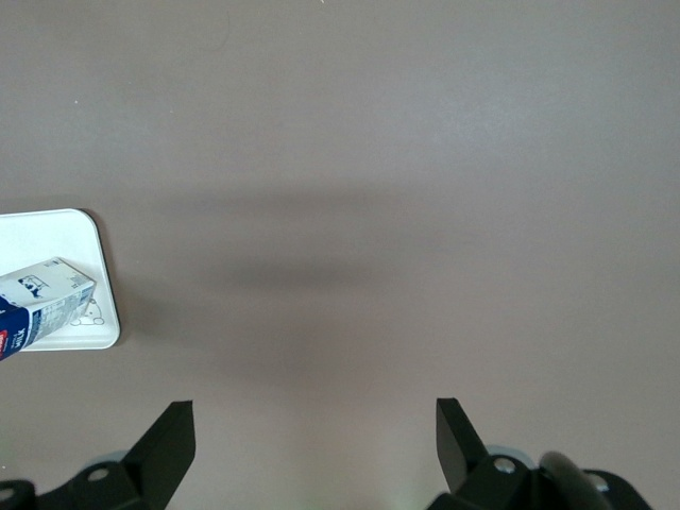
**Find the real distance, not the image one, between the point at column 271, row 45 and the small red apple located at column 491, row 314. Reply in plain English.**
No small red apple in view, so I can't say.

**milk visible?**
yes

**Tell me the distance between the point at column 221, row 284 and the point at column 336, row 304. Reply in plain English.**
Roughly 169mm.

